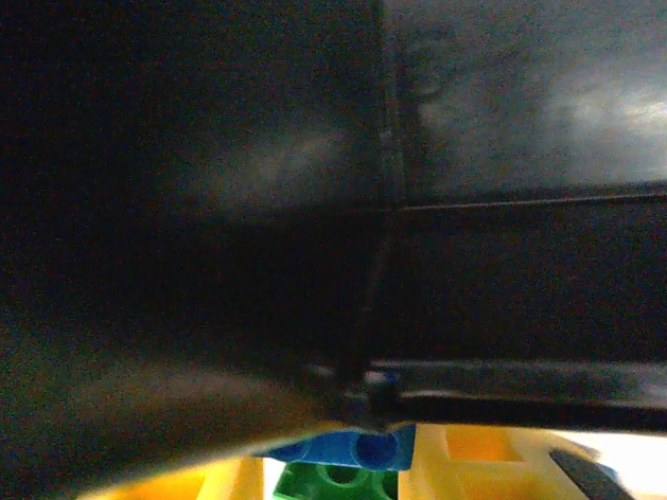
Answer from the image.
1. Using depth, how far is the point at x=566, y=471 from the point at x=391, y=468 in mm?
26 millimetres
2. Using depth, how far is the point at x=467, y=476 from the point at x=627, y=418 in mm?
22 millimetres
3. the depth at the point at x=627, y=418 in mm?
54 millimetres
4. Quick one: depth of the point at x=566, y=471 in mm?
61 millimetres
5. At what distance from the camera does the point at x=467, y=476 appear in mm?
57 millimetres
6. What's the depth of the point at x=391, y=468 in this frame in mm?
59 millimetres
7. In this picture, how far from the camera is the point at x=493, y=481 in mm?
56 millimetres
